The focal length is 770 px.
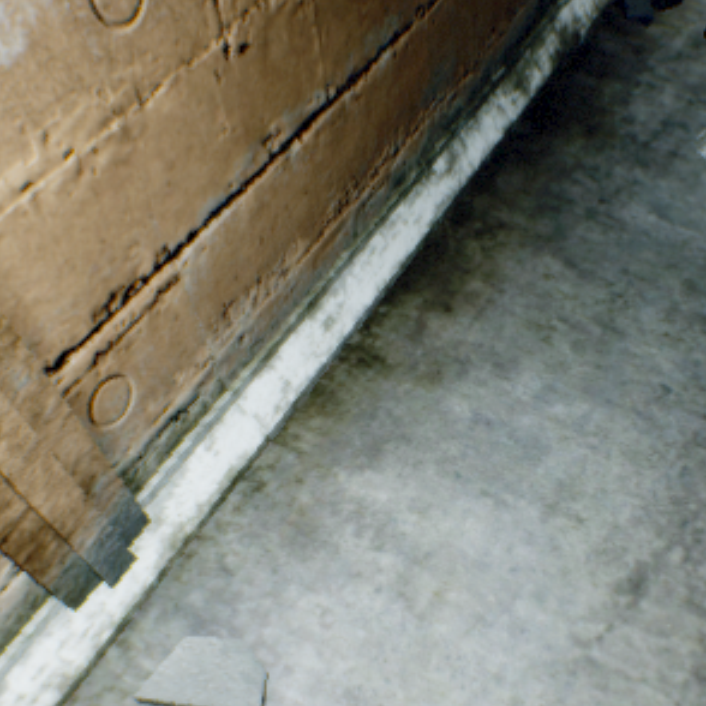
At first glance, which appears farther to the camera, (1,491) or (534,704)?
(534,704)

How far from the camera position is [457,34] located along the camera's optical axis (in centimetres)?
246

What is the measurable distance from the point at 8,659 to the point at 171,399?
2.11ft

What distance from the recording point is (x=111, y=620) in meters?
1.79

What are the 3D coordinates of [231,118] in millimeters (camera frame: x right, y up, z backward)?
(-232, 461, -1715)

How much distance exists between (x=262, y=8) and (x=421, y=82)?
786 mm

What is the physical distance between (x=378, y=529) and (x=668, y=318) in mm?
1108

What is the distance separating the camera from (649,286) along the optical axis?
235 cm

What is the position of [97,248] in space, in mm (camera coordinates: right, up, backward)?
(-449, 174, -1516)

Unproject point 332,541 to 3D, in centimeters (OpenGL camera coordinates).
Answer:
(-5, -48, -191)

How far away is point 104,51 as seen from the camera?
140cm

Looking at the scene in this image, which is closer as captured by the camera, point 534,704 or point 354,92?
point 534,704

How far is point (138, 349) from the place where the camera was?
170 cm

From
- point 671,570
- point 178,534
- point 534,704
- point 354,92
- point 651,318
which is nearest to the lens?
point 534,704

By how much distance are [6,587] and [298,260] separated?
1.04m

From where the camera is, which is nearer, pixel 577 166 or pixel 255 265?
pixel 255 265

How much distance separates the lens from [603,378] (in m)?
2.14

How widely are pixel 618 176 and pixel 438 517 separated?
4.83ft

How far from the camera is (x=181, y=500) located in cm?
193

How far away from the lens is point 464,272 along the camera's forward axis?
246cm

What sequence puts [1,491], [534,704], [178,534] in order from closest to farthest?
[1,491], [534,704], [178,534]

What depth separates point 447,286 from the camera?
2432 mm

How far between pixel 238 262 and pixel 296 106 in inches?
14.8
